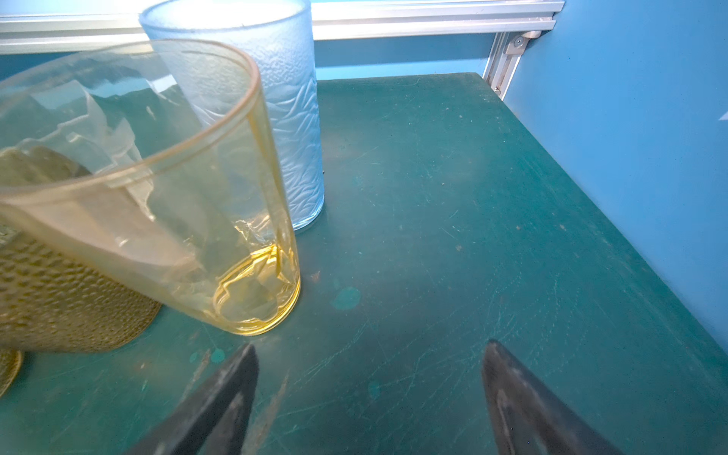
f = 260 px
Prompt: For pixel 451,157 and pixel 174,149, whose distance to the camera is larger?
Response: That would be pixel 451,157.

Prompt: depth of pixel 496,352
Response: 8.9 centimeters from the camera.

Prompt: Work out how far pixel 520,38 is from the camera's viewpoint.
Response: Roughly 37.1 centimeters.

